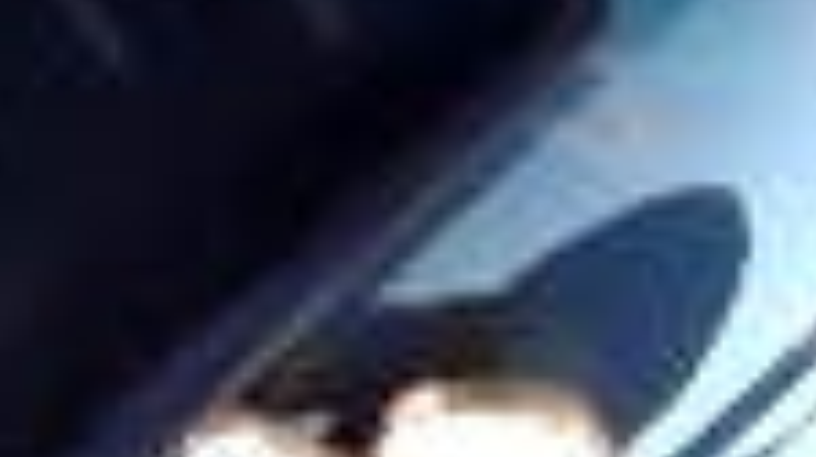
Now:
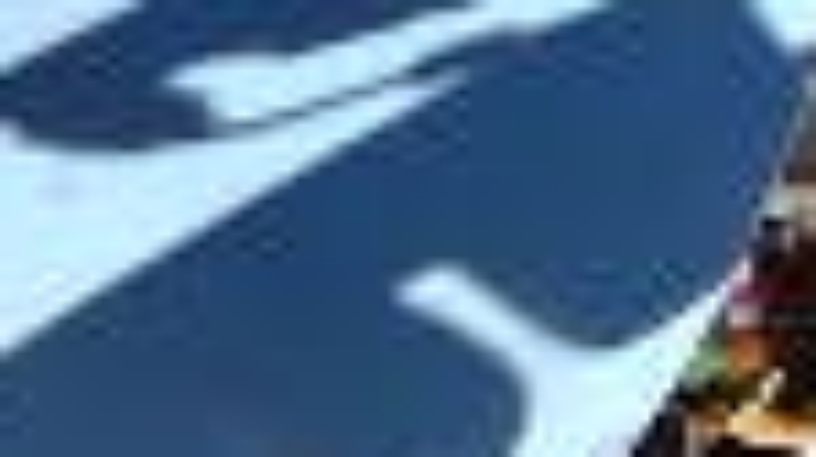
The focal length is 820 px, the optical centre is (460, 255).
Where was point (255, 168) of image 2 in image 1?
out of view
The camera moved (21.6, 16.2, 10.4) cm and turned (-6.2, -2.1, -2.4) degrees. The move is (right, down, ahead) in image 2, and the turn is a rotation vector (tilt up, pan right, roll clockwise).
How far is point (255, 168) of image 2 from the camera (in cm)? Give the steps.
Same point in image 1: out of view, so can't triangulate
Depth ≈ 28.8 cm
